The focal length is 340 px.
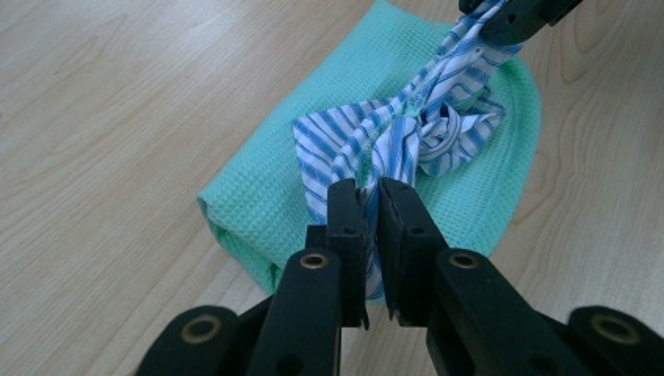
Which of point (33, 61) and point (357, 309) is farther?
point (33, 61)

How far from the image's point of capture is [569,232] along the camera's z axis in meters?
0.159

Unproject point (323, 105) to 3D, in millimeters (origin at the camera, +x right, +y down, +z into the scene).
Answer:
(-4, -41, 170)

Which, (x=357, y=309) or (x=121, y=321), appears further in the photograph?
(x=121, y=321)

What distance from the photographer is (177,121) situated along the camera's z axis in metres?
0.194

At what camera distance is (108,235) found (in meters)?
0.166

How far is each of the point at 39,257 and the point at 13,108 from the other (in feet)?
0.338

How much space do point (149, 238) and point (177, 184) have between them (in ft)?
0.101

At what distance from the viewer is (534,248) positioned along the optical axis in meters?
0.157

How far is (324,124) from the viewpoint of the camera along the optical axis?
0.161 metres

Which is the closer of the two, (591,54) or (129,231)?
(129,231)

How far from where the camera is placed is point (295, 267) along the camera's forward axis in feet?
0.221

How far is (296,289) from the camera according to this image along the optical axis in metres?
0.061

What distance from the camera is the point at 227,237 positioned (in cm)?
15.3

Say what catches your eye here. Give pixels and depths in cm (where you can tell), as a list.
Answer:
- green towel [259,195]: 14.4 cm
- striped cloth [392,137]

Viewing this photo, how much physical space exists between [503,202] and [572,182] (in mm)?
39

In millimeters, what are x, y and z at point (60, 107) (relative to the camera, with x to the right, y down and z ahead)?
(-163, -49, 202)

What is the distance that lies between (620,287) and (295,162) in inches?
6.04
